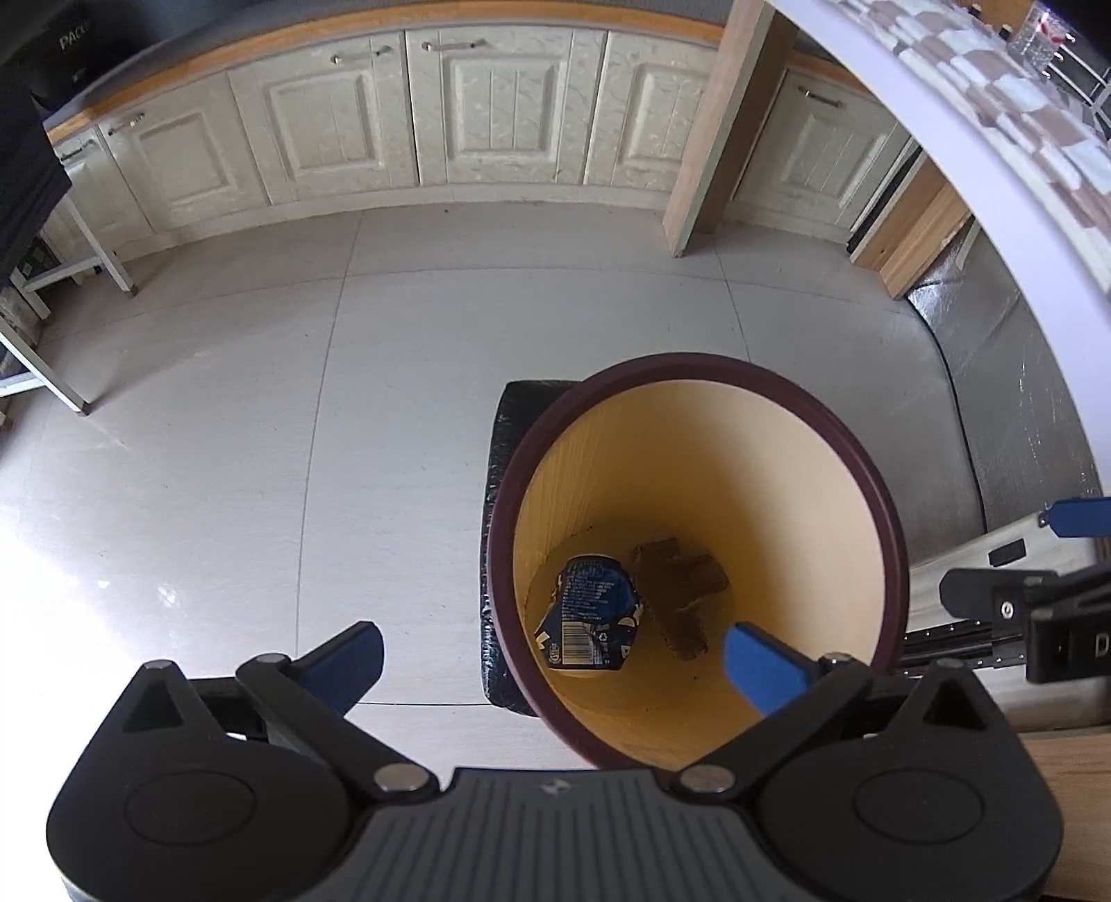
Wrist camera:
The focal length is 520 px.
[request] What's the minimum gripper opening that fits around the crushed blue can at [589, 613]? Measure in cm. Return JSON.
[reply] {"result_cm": 7.9}
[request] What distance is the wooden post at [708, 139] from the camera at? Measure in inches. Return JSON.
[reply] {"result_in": 28.2}
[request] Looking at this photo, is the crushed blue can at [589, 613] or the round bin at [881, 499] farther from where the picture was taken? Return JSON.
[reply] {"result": "crushed blue can"}
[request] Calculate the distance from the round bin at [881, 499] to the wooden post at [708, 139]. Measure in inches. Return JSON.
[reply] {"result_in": 30.9}
